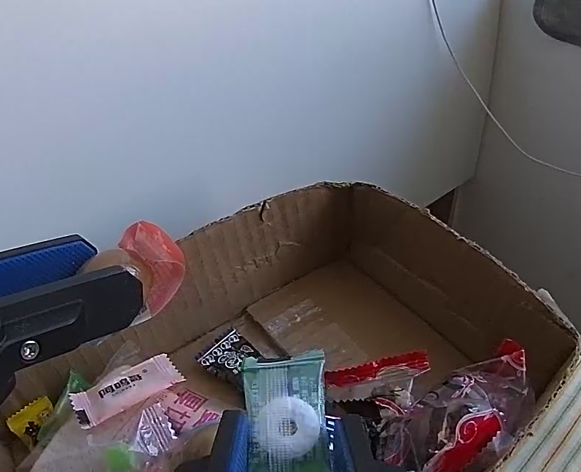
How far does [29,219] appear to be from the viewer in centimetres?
24.0

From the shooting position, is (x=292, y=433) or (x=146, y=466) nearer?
(x=292, y=433)

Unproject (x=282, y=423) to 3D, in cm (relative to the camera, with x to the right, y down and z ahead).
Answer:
(-0.2, 5.1, 11.6)

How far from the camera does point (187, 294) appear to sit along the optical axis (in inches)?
9.22

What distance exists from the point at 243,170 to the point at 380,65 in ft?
0.543

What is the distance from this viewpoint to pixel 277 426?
115 millimetres

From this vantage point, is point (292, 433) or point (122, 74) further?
point (122, 74)

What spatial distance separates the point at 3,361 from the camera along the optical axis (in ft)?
0.270

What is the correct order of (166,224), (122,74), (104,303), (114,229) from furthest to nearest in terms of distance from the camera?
1. (166,224)
2. (114,229)
3. (122,74)
4. (104,303)

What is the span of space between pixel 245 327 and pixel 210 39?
0.607 feet

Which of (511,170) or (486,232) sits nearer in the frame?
(511,170)

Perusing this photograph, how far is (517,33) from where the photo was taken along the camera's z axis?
474mm

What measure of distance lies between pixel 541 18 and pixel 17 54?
527mm

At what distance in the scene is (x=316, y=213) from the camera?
0.875 ft

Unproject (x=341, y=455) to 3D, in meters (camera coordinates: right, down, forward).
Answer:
(0.012, 0.050, 0.094)

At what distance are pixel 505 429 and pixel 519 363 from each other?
1.45 inches

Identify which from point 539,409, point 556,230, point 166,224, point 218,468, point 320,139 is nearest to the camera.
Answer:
point 218,468

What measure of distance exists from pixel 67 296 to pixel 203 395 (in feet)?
0.438

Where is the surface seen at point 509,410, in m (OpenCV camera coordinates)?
(0.085, 0.063, 0.147)

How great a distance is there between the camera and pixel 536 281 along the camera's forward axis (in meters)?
0.591

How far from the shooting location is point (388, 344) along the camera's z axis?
23.7cm

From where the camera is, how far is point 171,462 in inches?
5.73

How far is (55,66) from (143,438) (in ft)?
0.649
